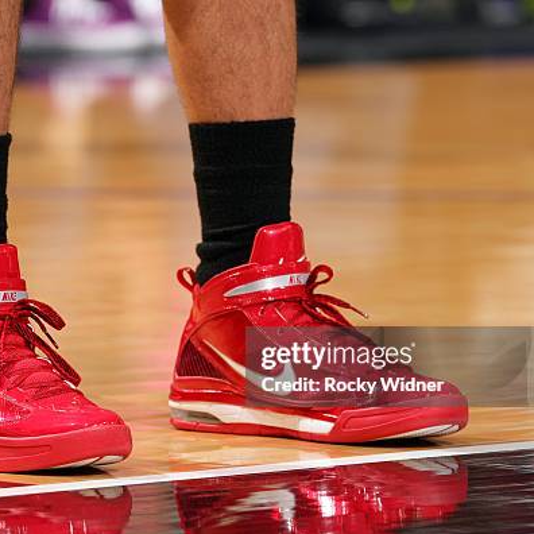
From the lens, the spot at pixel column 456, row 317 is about 391.1 cm away.
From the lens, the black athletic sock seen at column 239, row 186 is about 327.9 cm away.
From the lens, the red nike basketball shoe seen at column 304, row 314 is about 324.7 cm away.
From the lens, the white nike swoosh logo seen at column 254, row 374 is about 325.2 cm away.
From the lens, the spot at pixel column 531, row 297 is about 409.1 cm away.
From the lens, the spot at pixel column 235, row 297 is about 326.2 cm away.
